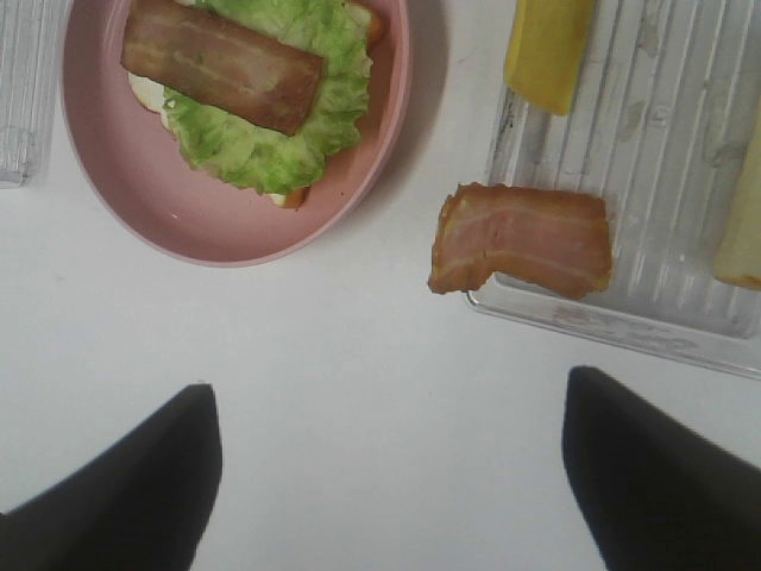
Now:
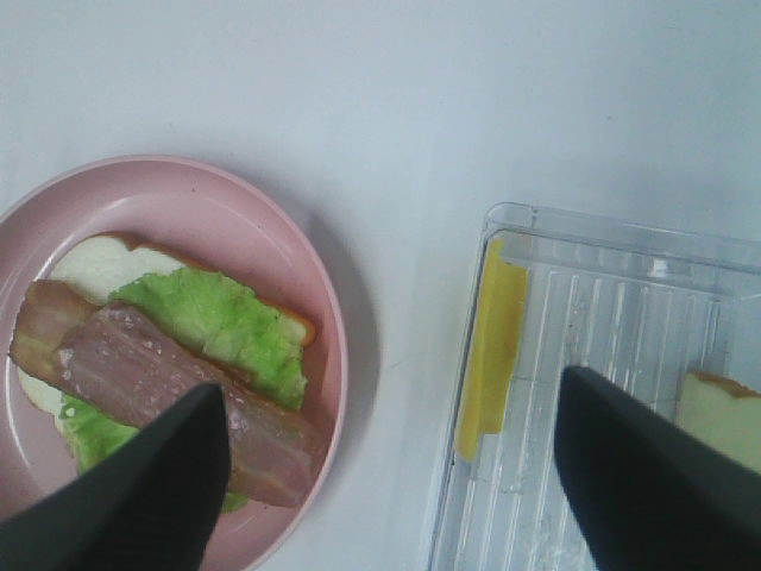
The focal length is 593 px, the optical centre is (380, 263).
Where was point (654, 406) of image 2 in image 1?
[734, 78]
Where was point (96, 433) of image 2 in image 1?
[195, 124]
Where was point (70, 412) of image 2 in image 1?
[172, 104]
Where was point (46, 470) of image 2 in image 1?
[162, 173]
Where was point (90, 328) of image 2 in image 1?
[181, 24]
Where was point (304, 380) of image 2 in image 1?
[370, 61]
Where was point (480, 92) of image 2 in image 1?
out of view
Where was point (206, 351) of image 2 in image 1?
[280, 38]
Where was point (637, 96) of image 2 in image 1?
out of view
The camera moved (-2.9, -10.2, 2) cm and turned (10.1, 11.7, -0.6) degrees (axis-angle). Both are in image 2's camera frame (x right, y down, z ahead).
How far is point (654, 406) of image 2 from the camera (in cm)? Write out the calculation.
In image 1: (734, 78)
Lens distortion: small
Corrected for the turn = (734, 78) rotated by (-10.1, -11.7, 0.6) degrees = (578, 202)
Parallax in y = 202 - 406 = -204 px
Pixels from centre = 202 - 263 = -61 px
Depth = (focal length × move down - pixels from centre × move ahead) / parallax = (593 × (-10.2) - (-61) × 2) / (-204) = (-6048.6 - (-122)) / (-204) = -5926.6 / (-204) = 29.1 cm
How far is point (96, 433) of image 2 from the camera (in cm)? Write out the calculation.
In image 1: (195, 124)
Lens distortion: small
Corrected for the turn = (195, 124) rotated by (-10.1, -11.7, 0.6) degrees = (59, 221)
Parallax in y = 221 - 433 = -212 px
Pixels from centre = 221 - 263 = -42 px
Depth = (focal length × move down - pixels from centre × move ahead) / parallax = (593 × (-10.2) - (-42) × 2) / (-212) = (-6048.6 - (-84)) / (-212) = -5964.6 / (-212) = 28.1 cm
